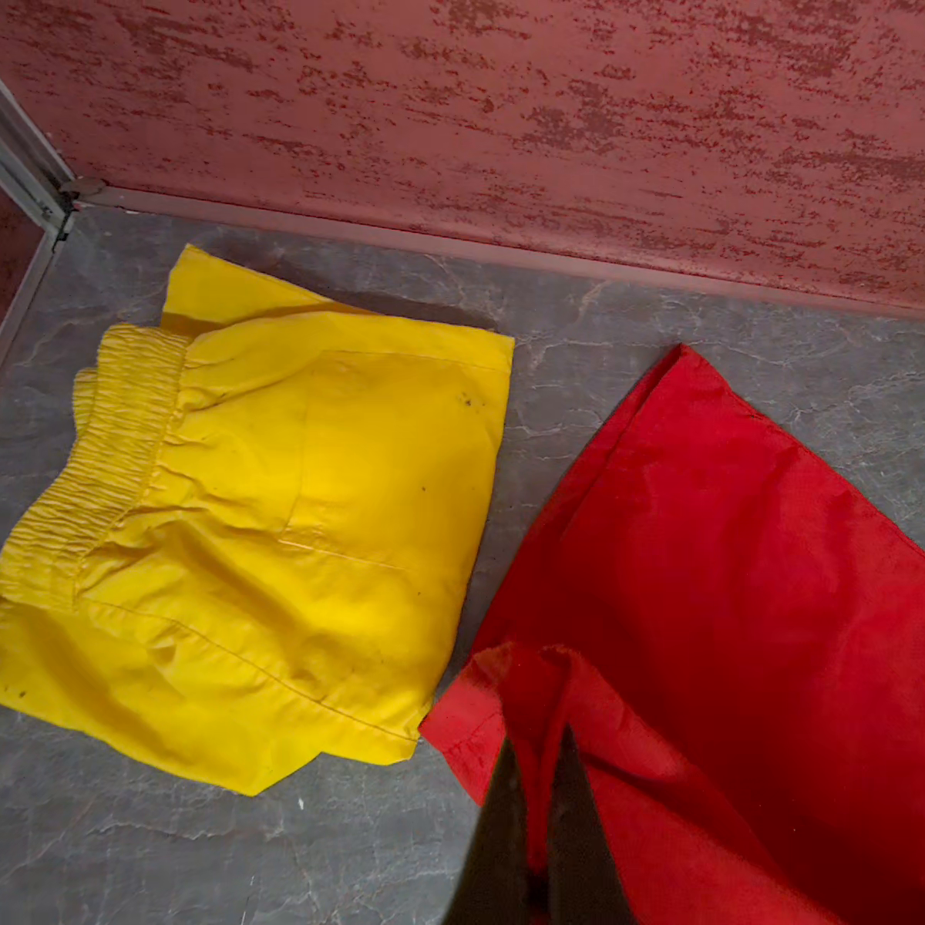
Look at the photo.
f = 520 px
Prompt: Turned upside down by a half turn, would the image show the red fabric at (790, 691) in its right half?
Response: no

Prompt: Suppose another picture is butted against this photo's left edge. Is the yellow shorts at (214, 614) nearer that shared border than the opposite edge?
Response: yes

